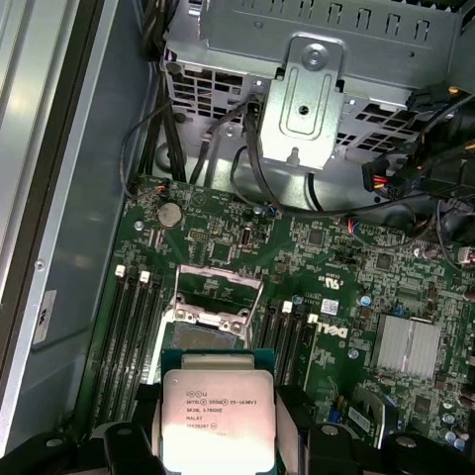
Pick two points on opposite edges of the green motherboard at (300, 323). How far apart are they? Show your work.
Real size ~ 30.3 cm
Edge pixels: (101, 302), (471, 342)
Size in the image = sqrt((471 - 101)**2 + (342 - 302)**2) = 372 px
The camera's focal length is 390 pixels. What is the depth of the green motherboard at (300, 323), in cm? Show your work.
Distance from the camera = focal length * real size / size in the image = 390 * 30.3 / 372 = 31.8 cm
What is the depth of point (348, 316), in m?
0.319
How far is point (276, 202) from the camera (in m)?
0.299
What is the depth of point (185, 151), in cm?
35.3
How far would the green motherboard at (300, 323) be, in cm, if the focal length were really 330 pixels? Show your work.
Distance from the camera = focal length * real size / size in the image = 330 * 30.3 / 372 = 26.9 cm
